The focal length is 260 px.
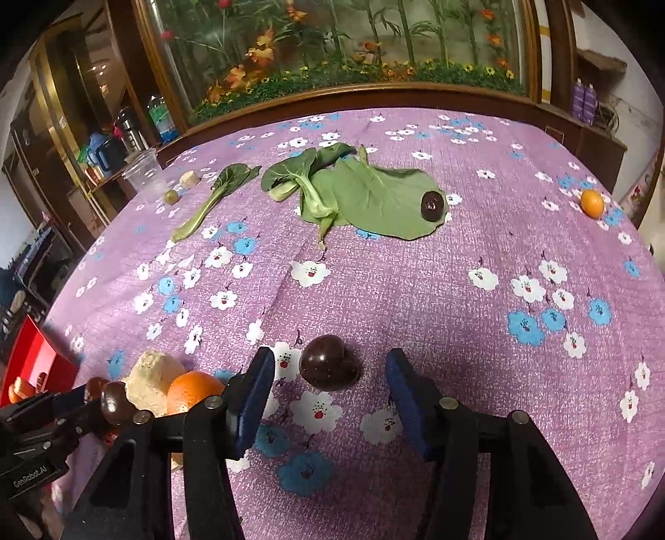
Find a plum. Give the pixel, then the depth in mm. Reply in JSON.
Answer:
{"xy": [330, 364], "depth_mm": 108}

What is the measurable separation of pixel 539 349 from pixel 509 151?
30.0 cm

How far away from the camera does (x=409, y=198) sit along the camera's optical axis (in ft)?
0.67

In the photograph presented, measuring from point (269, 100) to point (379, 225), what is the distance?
1.16 metres

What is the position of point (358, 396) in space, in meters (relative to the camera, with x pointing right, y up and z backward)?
(0.015, -0.054, -0.117)

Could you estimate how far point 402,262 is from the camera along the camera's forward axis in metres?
0.17

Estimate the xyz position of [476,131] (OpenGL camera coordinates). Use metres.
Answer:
(0.242, 0.254, -0.308)

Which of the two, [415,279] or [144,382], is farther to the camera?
[415,279]

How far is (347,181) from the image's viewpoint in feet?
0.68

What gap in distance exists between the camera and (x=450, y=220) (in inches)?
7.22

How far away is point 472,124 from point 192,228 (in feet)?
1.51

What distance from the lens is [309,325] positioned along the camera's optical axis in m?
0.15

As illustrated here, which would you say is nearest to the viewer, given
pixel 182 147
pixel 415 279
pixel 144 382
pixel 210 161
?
pixel 144 382

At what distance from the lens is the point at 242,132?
478 mm

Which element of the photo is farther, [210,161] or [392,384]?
[210,161]

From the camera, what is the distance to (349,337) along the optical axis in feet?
0.45

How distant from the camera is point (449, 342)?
124mm

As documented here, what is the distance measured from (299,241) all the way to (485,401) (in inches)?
6.53
